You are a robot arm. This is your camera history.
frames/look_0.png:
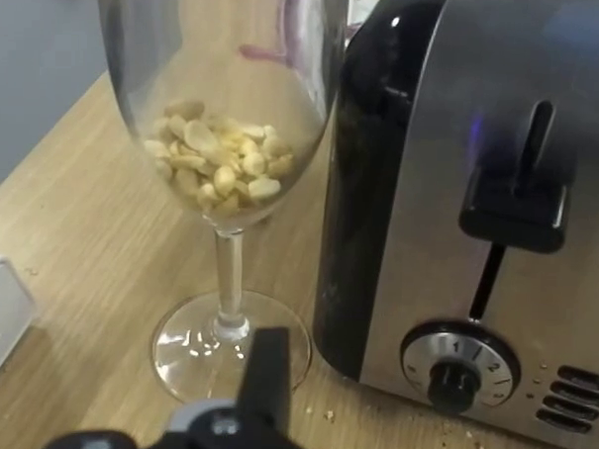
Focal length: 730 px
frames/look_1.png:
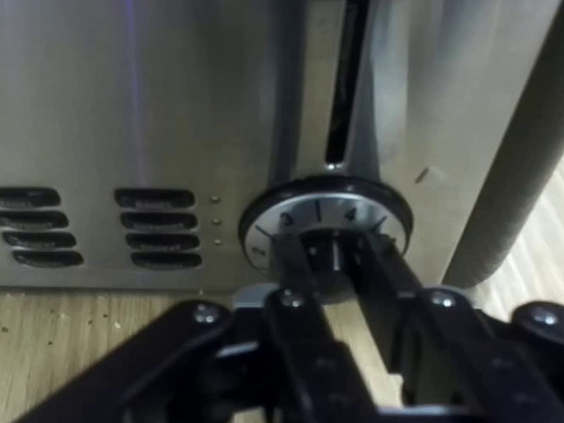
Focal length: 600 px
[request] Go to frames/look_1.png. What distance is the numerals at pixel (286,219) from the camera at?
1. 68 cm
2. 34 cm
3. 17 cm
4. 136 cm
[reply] 3. 17 cm
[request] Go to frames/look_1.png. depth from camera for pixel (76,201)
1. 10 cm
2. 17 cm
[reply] 2. 17 cm
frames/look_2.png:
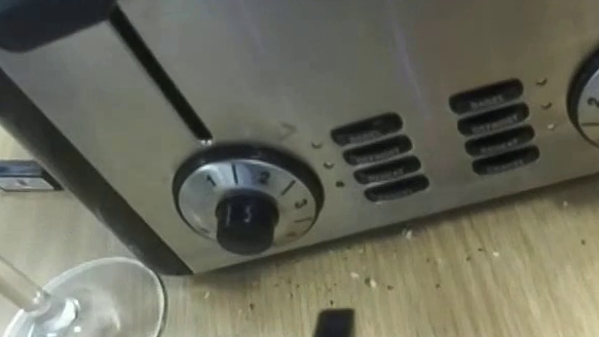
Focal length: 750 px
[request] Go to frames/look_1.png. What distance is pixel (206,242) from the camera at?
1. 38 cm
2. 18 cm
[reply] 2. 18 cm
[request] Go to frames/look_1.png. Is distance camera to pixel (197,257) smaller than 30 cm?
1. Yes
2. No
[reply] 1. Yes
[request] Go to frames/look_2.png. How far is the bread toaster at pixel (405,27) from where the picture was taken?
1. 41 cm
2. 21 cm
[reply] 2. 21 cm
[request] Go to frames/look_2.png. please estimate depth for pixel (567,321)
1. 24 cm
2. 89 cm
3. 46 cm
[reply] 1. 24 cm
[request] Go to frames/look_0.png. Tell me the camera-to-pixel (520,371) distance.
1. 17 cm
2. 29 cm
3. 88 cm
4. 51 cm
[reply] 2. 29 cm
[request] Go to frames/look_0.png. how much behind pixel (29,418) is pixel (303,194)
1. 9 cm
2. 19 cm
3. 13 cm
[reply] 3. 13 cm
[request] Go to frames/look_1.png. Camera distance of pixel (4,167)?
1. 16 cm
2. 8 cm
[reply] 1. 16 cm
